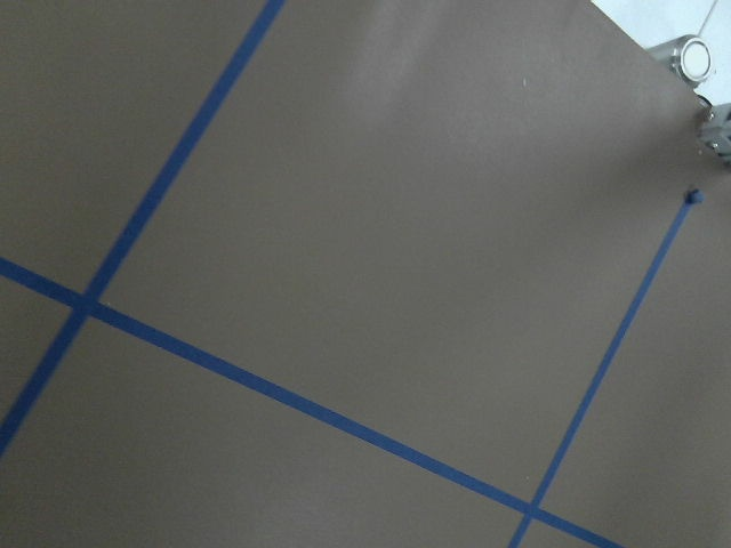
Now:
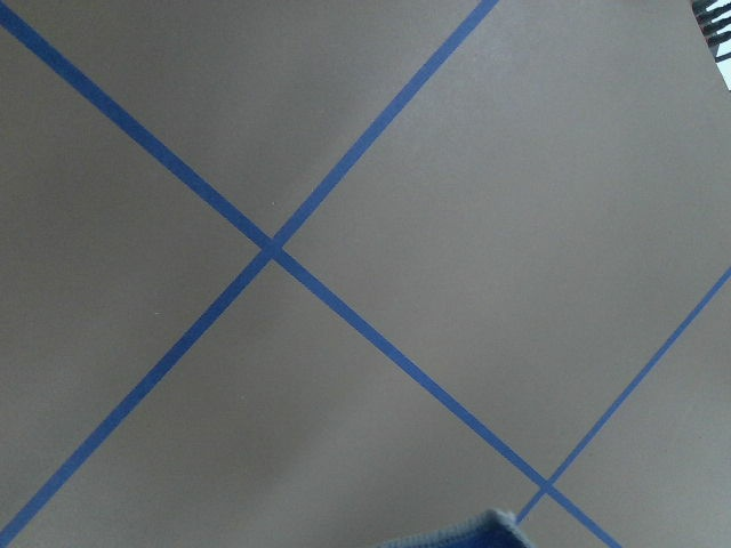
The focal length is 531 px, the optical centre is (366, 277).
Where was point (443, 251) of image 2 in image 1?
[657, 465]
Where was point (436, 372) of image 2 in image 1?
out of view
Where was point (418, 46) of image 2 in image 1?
[610, 324]
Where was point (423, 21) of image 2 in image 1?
[610, 305]
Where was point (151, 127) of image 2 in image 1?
[443, 460]
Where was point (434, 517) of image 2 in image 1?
out of view
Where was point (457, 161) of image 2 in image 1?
[654, 394]
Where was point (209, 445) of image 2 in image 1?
out of view
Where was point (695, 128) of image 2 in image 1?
out of view
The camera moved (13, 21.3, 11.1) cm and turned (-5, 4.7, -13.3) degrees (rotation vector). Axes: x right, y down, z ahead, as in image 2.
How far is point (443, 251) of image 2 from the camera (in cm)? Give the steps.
Same point in image 1: (657, 465)
Lens distortion: small
Without the rotation = (657, 465) rotated by (5, -4.7, 13.3) degrees = (554, 461)
Parallax in y = 461 - 251 = 210 px
Pixels from centre = 461 - 277 = 184 px
Depth = (focal length * move down - pixels from centre * move ahead) / parallax = (531 * 21.3 - 184 * 11.1) / 210 = (11310.3 - 2042.4) / 210 = 9267.9 / 210 = 44.1 cm
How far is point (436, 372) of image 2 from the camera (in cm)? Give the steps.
Same point in image 1: out of view, so can't triangulate
Depth: about 46.7 cm
